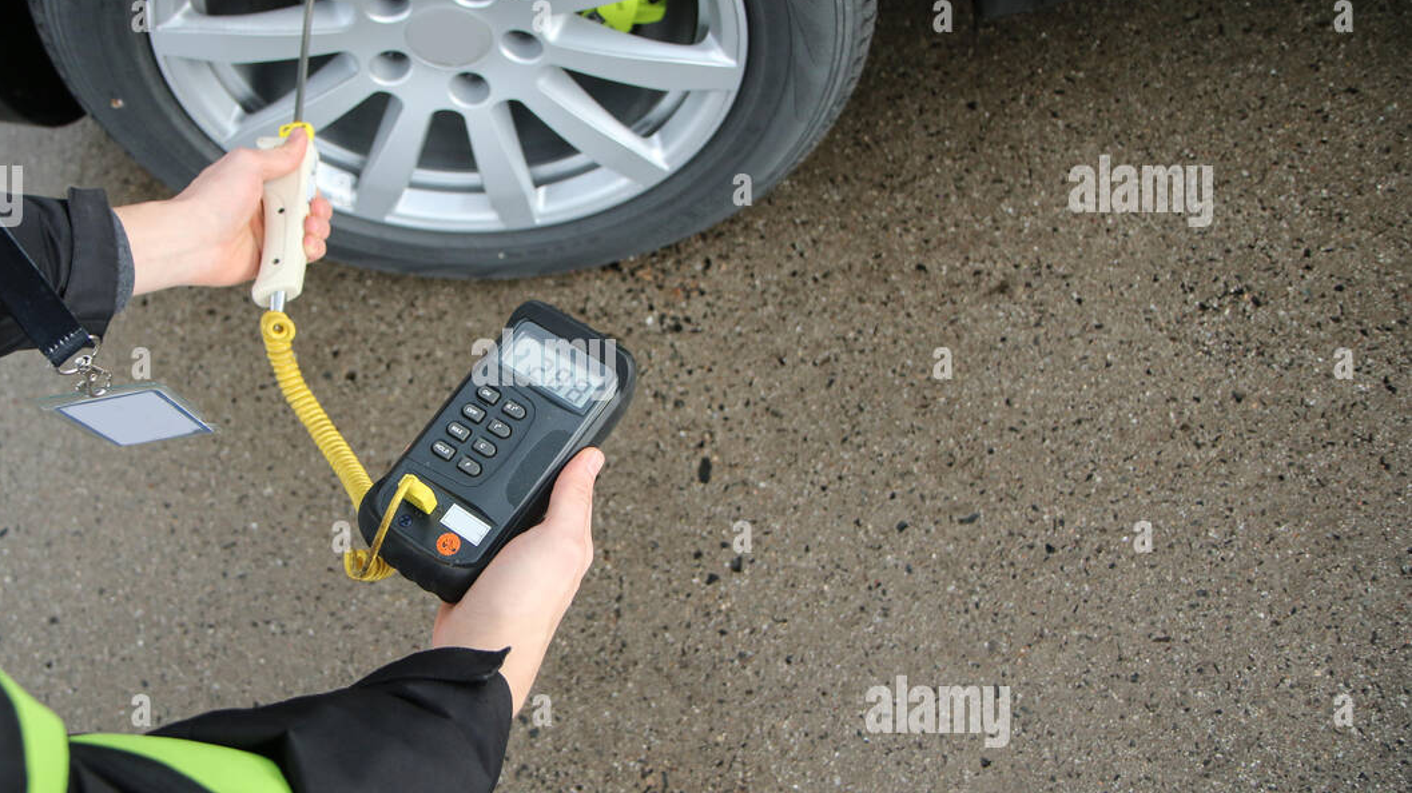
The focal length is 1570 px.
> Please report the distance between the lens and the yellow coiled cable.
A) 48.9 centimetres
B) 80.8 centimetres
C) 29.7 centimetres
B)
> In this picture, how far from the camera is point (x=1288, y=686)?
A) 93.2 centimetres
B) 37.8 centimetres
C) 59.4 centimetres
A)
> How far is point (x=245, y=618) from me, looking through this camera?
A) 398.3 centimetres
B) 199.4 centimetres
C) 99.8 centimetres
C)
> In this picture, how far from the camera is point (x=930, y=410)?
A) 97.7 centimetres
B) 46.3 centimetres
C) 206.4 centimetres
A)
> Tell me the distance from the viewpoint to point (x=1081, y=519).
A) 95.5 centimetres
B) 186.8 centimetres
A)
> For the log: distance between the yellow coiled cable at (x=337, y=449) and point (x=1288, y=686)?
A) 21.4 centimetres
B) 57.9 centimetres
C) 35.2 centimetres
D) 13.0 centimetres
B)
